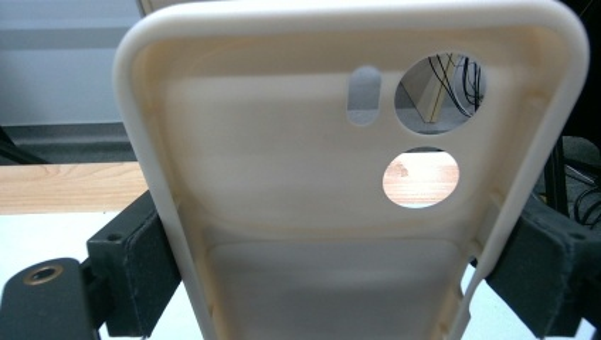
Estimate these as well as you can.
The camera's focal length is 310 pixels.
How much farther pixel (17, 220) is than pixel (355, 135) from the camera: 0.22 m.
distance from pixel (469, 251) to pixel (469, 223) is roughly 0.01 m
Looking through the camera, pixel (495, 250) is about 0.08 m away.
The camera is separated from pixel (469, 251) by 0.08 m.
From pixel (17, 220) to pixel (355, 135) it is 0.35 m.
